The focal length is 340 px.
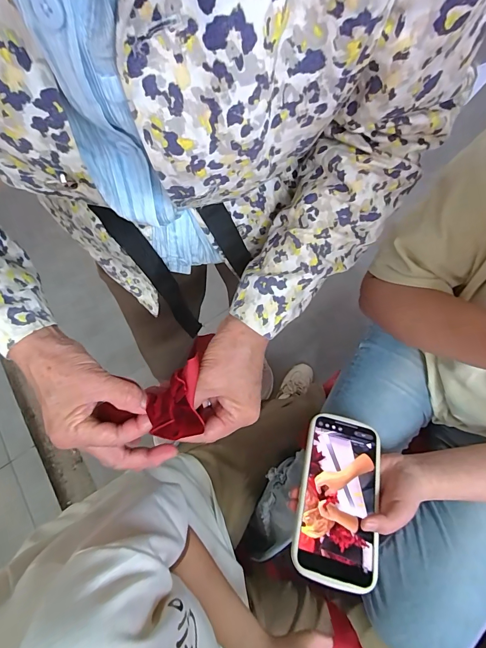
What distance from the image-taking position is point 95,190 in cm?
23.2

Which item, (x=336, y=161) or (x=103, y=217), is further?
(x=103, y=217)

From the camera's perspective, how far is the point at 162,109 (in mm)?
176

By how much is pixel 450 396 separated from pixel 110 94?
51.9 centimetres

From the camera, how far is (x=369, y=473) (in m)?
0.393

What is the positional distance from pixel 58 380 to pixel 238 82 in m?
0.230

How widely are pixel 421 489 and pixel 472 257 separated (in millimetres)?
252

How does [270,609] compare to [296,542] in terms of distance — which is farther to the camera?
[270,609]

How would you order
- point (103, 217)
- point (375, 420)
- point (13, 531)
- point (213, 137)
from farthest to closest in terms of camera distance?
point (13, 531) → point (375, 420) → point (103, 217) → point (213, 137)

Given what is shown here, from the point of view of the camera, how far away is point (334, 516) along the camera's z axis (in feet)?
1.195

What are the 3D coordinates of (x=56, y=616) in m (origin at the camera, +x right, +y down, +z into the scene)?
(-0.113, 0.176, 0.207)

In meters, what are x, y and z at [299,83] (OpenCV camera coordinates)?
(0.032, -0.135, 0.193)

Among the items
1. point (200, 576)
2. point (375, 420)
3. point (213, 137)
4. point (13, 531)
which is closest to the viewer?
point (213, 137)

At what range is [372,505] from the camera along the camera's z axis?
37.3 cm

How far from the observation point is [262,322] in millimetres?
287

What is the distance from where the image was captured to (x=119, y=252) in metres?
0.376

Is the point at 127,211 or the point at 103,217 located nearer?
the point at 127,211

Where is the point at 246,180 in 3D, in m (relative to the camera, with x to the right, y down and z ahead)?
(0.002, -0.102, 0.245)

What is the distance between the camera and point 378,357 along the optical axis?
1.743ft

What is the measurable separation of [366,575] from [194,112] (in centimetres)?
41.3

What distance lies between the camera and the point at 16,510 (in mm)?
1167

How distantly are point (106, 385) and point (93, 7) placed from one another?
0.725ft

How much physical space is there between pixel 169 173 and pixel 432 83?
171 mm
